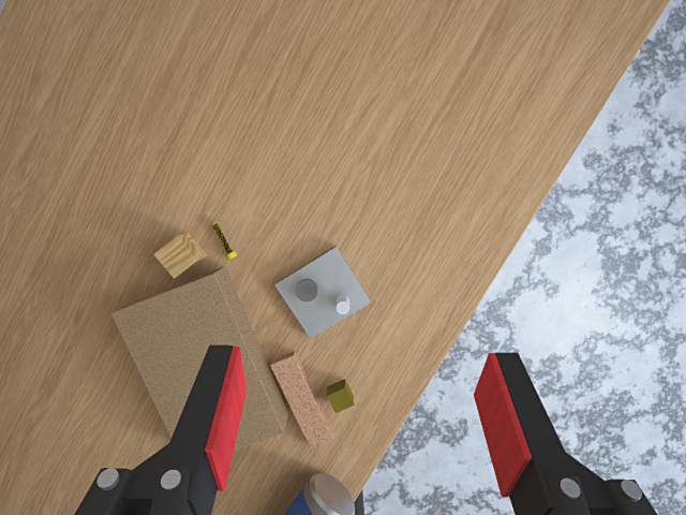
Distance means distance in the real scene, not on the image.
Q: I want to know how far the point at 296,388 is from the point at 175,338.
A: ~15.1 centimetres
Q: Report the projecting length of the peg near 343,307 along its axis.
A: ~2.9 centimetres
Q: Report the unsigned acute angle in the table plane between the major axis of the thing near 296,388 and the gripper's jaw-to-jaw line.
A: ~65°
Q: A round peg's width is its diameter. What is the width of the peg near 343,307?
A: ~1.5 centimetres
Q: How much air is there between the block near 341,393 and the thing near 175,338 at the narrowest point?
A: ~5.7 centimetres
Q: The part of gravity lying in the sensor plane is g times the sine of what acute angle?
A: ~9°
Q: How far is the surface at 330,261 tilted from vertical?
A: ~90°
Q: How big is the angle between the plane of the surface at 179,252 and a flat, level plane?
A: ~0°
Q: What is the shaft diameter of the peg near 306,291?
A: ~2.5 centimetres
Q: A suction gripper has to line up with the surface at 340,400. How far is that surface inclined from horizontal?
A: ~0°
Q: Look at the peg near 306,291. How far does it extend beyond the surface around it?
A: ~1.0 centimetres
